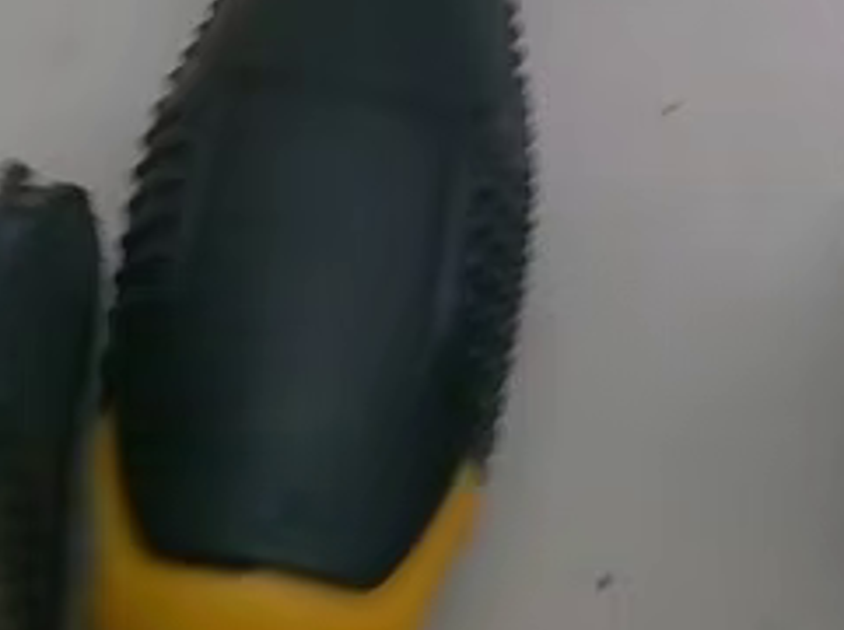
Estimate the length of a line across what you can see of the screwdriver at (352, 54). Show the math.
Real size ≈ 2.1 cm
Edges: (205, 28), (522, 86)
Apparent size = √((522 − 205)² + (86 − 28)²) = 322 px
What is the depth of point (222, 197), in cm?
8.5
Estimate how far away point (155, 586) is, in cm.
7.7
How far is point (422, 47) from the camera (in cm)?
8.8
